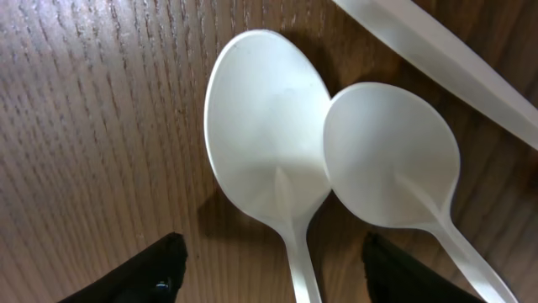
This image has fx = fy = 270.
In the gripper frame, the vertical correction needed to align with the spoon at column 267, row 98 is 51 millimetres up.
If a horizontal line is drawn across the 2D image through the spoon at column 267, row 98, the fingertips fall below it.
